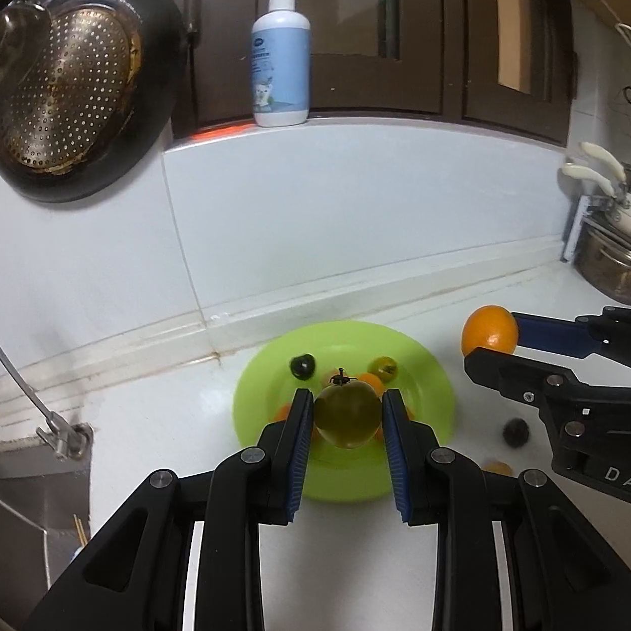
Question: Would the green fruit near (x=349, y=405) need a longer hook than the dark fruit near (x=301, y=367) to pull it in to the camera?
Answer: no

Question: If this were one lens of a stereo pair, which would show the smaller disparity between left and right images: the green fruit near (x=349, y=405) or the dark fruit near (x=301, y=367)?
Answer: the dark fruit

